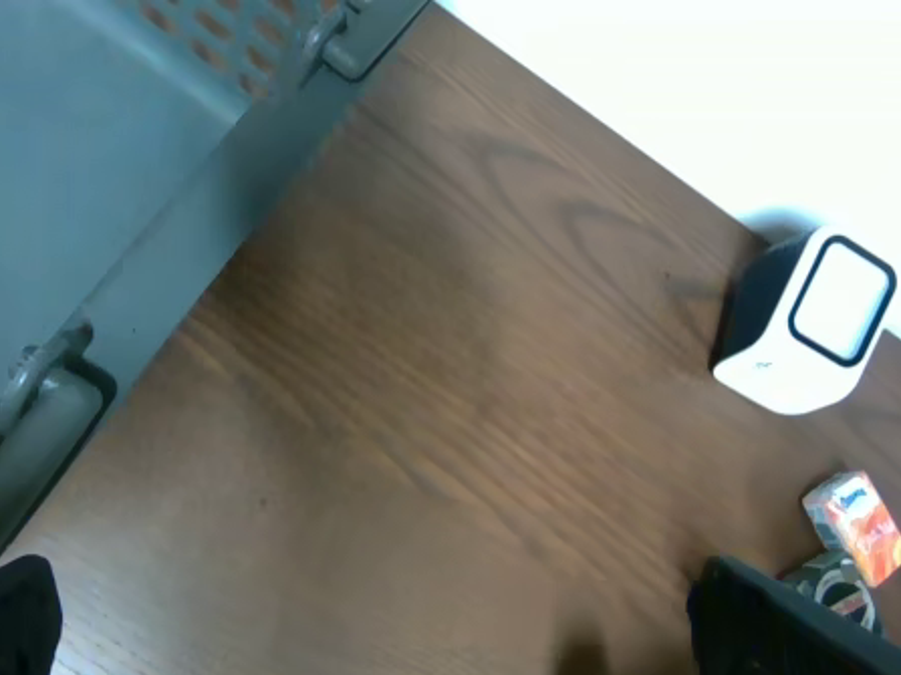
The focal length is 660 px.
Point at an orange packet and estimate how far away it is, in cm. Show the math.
Location: (845, 510)
Opposite edges: (827, 547), (888, 511)
Size in the image = √((888 − 827)² + (547 − 511)²) = 71 px
Real size ≈ 5.6 cm
Depth = focal length × real size ÷ size in the image = 660 × 5.6 ÷ 71 = 52.1 cm
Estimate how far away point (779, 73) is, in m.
0.460
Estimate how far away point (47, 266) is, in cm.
38.0
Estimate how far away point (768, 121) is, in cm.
49.4
